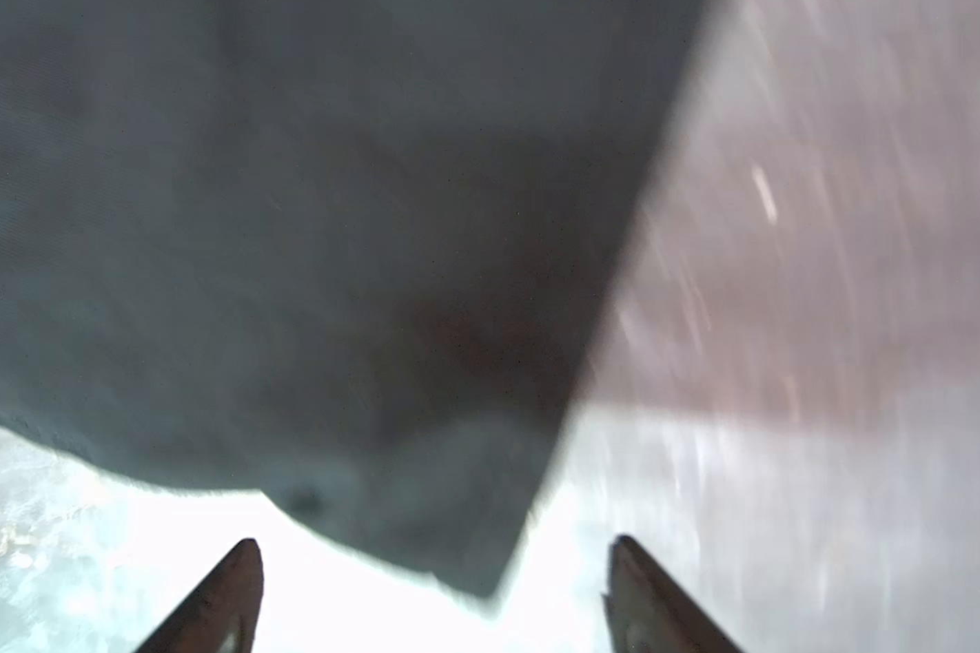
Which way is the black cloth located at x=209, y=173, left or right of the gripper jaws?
Pretty sure it's left.
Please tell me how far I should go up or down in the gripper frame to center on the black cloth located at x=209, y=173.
You'd move 54 mm up.
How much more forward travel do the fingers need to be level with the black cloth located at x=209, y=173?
Roughly 96 mm ahead of the tips.
